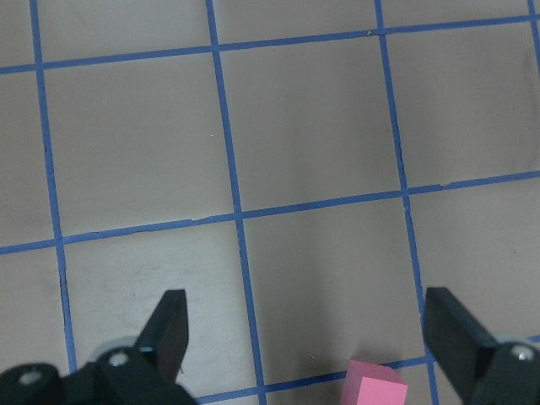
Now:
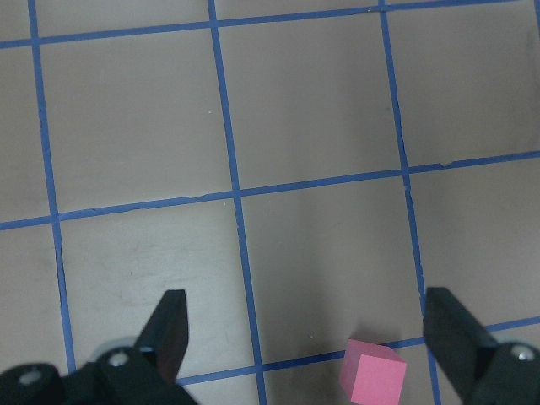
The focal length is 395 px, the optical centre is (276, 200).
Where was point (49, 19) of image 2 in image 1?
[53, 45]
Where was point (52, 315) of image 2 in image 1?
[56, 338]
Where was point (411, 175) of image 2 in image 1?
[410, 196]
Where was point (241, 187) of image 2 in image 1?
[243, 209]
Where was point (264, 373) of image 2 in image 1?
[266, 394]
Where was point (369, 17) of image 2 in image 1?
[368, 40]
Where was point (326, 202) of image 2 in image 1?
[327, 224]
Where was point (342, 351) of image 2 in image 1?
[344, 372]
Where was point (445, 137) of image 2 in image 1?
[444, 158]
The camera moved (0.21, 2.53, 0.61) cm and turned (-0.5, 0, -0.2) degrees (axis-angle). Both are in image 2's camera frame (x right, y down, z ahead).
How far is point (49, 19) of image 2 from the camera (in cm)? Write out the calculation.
Match in image 1: (53, 45)
Lens distortion: small
With the camera's turn undone = (53, 45) rotated by (0.5, 0, 0.2) degrees = (53, 40)
Disparity in y = 40 - 19 = 21 px
Pixels from centre = 40 - 200 = -160 px
Depth = (focal length × move down - pixels from centre × move ahead) / disparity = (395 × 2.53 - (-160) × 0.61) / 21 = (999.35 - (-97.6)) / 21 = 1096.95 / 21 = 52.2 cm
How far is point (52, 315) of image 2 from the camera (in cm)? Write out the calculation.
Match in image 1: (56, 338)
Lens distortion: small
With the camera's turn undone = (56, 338) rotated by (0.5, 0, 0.2) degrees = (56, 333)
Disparity in y = 333 - 315 = 18 px
Pixels from centre = 333 - 200 = 133 px
Depth = (focal length × move down - pixels from centre × move ahead) / disparity = (395 × 2.53 - 133 × 0.61) / 18 = (999.35 - 81.13) / 18 = 918.22 / 18 = 51.0 cm
